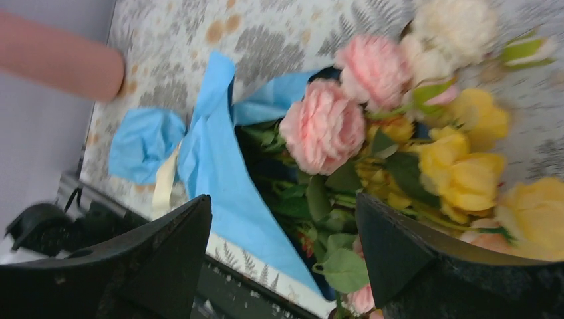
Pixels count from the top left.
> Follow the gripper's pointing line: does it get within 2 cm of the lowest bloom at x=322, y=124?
no
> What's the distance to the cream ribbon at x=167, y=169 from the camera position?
It's 39.9 cm away.
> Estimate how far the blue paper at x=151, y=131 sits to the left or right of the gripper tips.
Maybe 19.8 cm to the left.
